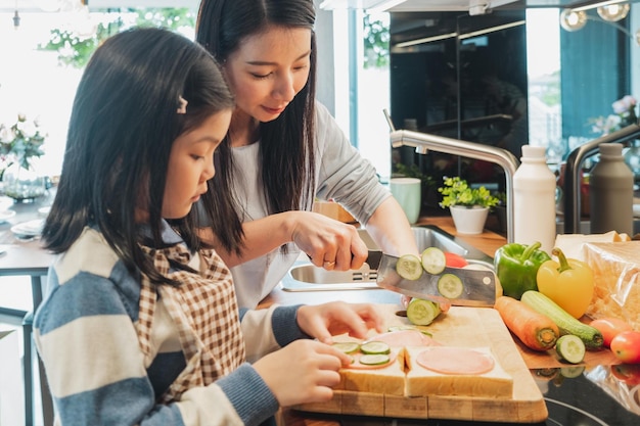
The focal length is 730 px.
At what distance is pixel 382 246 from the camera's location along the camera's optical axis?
72.7 inches

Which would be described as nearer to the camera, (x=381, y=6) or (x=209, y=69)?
(x=209, y=69)

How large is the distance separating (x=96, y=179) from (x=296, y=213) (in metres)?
0.60

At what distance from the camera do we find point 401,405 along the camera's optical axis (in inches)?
44.1

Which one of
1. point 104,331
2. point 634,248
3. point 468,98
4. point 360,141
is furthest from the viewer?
point 360,141

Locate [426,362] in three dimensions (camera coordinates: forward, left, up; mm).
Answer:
(1150, -168, -234)

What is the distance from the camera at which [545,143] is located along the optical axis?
8.01 ft

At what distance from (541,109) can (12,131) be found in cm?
281

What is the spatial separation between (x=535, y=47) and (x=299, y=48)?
1.33m

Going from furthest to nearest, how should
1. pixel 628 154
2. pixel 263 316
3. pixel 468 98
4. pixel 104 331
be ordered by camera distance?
pixel 468 98, pixel 628 154, pixel 263 316, pixel 104 331

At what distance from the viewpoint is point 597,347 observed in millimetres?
1394

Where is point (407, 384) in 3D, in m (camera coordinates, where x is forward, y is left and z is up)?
(1.11, -0.13, -0.26)

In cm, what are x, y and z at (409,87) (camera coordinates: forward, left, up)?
(298, -36, 51)

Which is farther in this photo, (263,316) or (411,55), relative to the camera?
(411,55)

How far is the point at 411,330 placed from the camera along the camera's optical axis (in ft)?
4.38

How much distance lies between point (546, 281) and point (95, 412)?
3.43 ft

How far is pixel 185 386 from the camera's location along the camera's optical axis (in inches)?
38.6

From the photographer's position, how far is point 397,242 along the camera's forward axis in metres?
1.80

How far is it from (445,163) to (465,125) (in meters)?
0.20

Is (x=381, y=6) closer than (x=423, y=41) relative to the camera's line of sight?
Yes

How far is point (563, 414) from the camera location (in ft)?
3.71

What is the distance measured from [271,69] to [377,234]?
617 mm

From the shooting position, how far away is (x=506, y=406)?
3.58 feet
